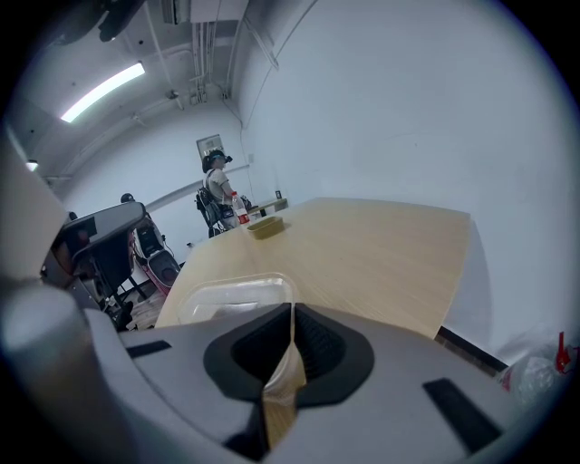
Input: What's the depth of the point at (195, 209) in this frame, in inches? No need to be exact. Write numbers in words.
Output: Ninety-four inches
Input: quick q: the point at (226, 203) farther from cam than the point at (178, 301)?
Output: Yes
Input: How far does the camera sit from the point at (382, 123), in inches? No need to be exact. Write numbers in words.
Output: Nineteen inches
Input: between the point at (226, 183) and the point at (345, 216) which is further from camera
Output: The point at (226, 183)
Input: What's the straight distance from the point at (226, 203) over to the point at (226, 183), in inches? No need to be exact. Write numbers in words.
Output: Nine inches
